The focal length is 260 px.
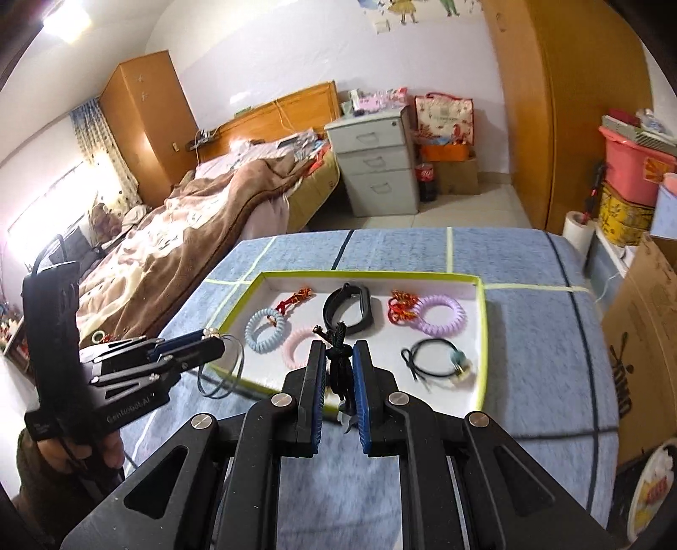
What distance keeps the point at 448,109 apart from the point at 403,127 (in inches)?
14.74

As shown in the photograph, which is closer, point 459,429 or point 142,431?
point 459,429

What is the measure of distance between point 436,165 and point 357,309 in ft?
4.51

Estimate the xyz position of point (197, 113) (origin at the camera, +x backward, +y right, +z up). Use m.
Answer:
(-1.811, -1.314, 1.616)

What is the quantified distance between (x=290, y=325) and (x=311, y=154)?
1.30 metres

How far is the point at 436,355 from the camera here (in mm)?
221

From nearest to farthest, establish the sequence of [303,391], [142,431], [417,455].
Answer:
[417,455]
[303,391]
[142,431]

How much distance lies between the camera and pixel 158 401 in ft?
0.38

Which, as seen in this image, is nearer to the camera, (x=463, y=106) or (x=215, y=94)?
(x=463, y=106)

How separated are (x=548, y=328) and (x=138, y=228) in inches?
84.19

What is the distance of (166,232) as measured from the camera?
3.551 ft

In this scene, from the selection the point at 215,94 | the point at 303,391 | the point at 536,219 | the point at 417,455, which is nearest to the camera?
the point at 417,455

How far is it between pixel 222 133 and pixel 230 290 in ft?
6.81

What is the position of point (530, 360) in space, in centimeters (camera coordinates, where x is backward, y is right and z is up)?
(-18.1, 17.6, -6.9)

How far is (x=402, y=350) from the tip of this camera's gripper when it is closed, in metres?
0.12

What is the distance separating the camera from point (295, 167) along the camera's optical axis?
123.8 centimetres

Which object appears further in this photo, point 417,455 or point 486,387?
point 486,387

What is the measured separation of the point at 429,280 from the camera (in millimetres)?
261

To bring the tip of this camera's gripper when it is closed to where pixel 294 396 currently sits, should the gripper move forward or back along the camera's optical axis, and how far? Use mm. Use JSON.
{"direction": "back", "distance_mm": 46}

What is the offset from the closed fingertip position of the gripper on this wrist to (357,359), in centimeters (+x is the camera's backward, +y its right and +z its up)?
(2.6, 0.7, 0.6)

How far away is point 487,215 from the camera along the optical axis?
1.20 meters

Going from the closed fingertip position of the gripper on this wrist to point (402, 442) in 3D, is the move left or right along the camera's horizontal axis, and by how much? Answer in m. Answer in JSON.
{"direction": "right", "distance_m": 0.018}

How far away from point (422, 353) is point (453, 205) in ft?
4.49

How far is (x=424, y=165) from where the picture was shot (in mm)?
1311

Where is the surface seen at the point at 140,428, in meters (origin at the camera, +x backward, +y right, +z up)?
(-0.229, -0.258, -0.190)

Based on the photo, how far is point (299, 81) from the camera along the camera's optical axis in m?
1.41

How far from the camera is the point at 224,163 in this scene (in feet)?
5.50
